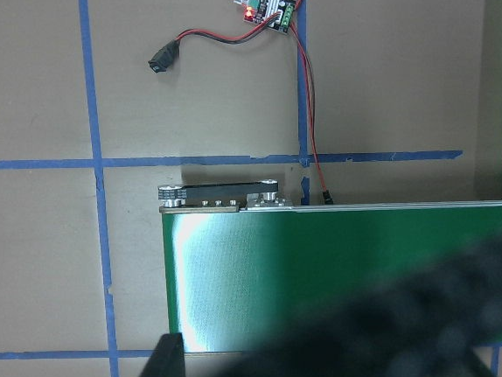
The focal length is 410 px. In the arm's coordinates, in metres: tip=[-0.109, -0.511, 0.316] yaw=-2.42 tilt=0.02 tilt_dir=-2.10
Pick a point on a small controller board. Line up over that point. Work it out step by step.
Small controller board: at (263, 4)
Going straight down, the gripper lands at: (281, 225)
Offset right in the picture ~ -0.014 m
Offset up in the picture ~ 0.234 m
Picture right, in the arm's axes = (cos(yaw), sin(yaw)) = (cos(-2.42), sin(-2.42)) = (-0.751, -0.661)
Picture up, in the arm's axes = (-sin(yaw), cos(yaw)) = (0.661, -0.751)
Move = offset right * picture right + offset up * picture up = -0.014 * (-0.751, -0.661) + 0.234 * (0.661, -0.751) = (0.165, -0.166) m
New position = tip + move = (-0.109, -0.511) + (0.165, -0.166) = (0.056, -0.677) m
Distance to move = sqrt(0.165**2 + (-0.166)**2) = 0.234 m
Lined up before moving (within 0.02 m)? 0.234 >= 0.02, so no
